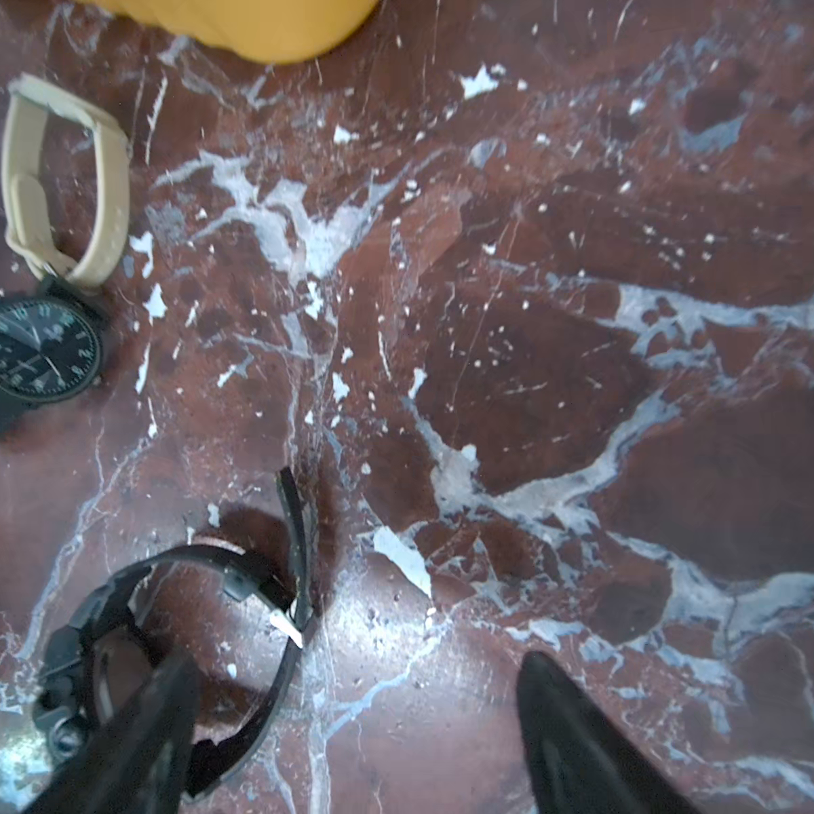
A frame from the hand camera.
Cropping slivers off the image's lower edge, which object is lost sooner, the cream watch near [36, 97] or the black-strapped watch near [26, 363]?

The black-strapped watch

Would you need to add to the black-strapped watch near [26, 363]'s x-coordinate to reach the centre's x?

Yes

